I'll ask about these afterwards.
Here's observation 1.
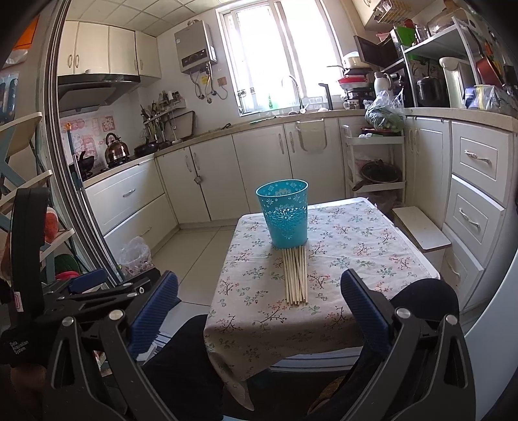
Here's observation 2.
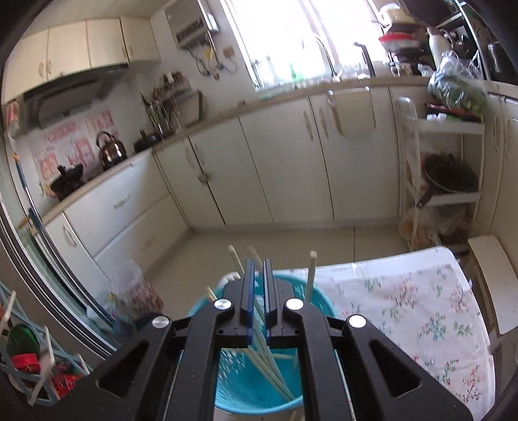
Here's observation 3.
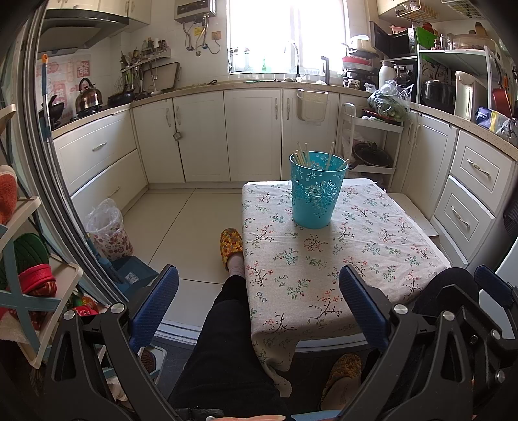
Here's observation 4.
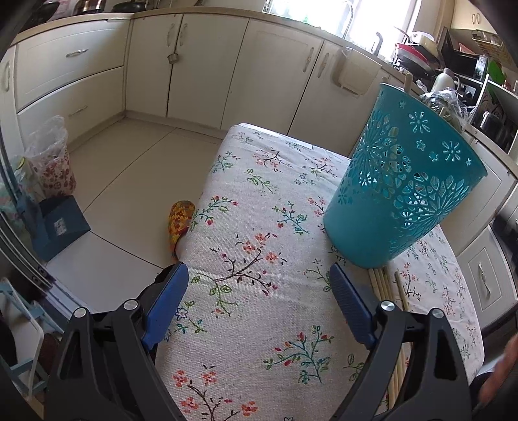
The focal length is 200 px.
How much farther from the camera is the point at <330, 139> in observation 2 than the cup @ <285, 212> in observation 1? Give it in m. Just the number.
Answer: 0.348
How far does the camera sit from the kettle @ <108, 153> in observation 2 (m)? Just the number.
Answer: 1.128
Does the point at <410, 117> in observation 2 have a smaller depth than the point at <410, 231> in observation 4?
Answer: No.
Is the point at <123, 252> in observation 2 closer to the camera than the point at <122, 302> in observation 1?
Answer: No.
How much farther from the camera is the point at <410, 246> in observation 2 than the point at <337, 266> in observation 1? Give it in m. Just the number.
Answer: 0.291
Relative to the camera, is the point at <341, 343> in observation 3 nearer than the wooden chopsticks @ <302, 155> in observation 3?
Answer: No.
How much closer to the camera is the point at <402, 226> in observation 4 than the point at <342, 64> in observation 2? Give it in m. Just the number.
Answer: 0.865
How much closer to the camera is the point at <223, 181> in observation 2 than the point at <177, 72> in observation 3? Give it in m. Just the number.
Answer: 0.205
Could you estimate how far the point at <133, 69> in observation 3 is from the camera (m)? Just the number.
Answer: 1.245
